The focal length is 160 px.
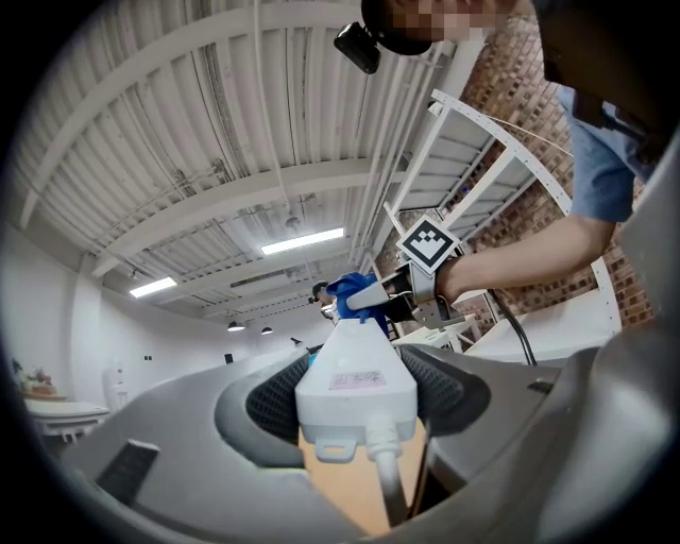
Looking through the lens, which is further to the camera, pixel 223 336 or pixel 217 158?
pixel 223 336

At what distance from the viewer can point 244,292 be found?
3.518 metres

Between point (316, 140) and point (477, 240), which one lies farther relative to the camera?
point (316, 140)

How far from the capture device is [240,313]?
13.907ft

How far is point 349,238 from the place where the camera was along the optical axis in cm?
344.2

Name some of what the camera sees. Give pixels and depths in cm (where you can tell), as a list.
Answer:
- strip (354,375)
- cloth (350,289): 26.4 cm

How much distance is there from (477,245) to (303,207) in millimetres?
2275

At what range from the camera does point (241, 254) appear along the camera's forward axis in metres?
2.690

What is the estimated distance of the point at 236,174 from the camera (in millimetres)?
1456

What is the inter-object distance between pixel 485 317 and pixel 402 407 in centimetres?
199.3

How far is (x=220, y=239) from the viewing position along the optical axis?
2.169m

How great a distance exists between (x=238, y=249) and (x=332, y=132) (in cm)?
242.1

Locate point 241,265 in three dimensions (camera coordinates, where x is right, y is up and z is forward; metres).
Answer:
(-2.168, 0.063, 2.882)

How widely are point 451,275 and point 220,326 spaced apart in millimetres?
5755

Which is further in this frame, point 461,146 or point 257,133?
point 257,133

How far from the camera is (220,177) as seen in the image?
138.7 centimetres

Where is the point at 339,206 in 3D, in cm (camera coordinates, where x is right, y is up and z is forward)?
(-15.5, 101.0, 251.7)

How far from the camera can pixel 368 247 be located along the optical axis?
11.856ft
